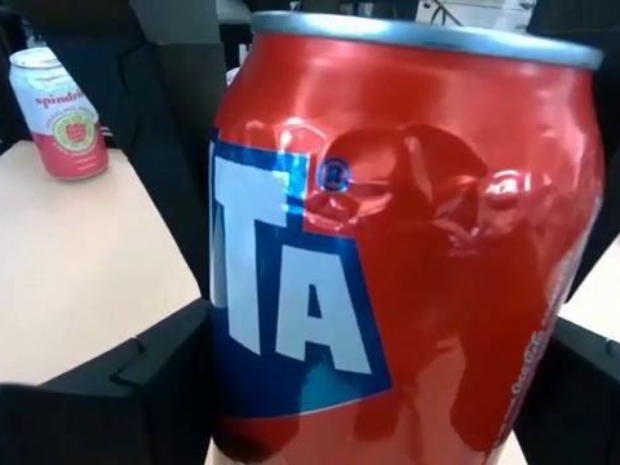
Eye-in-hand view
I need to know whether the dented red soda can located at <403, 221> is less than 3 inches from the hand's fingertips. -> Yes.
